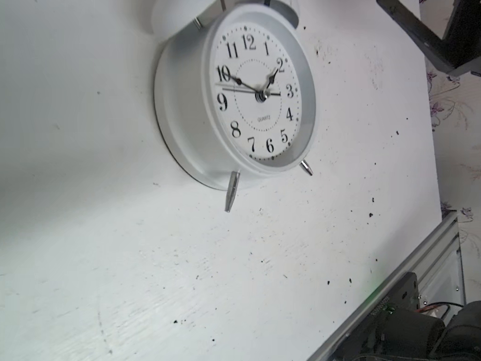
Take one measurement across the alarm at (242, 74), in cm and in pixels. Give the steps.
Real size ≈ 11.6 cm
Edge pixels: (154, 77), (311, 72)
Size in pixels = √((311 − 154)² + (77 − 72)²) = 157 px
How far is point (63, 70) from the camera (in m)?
0.17
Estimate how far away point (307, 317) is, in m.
0.32
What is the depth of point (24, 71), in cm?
16.3
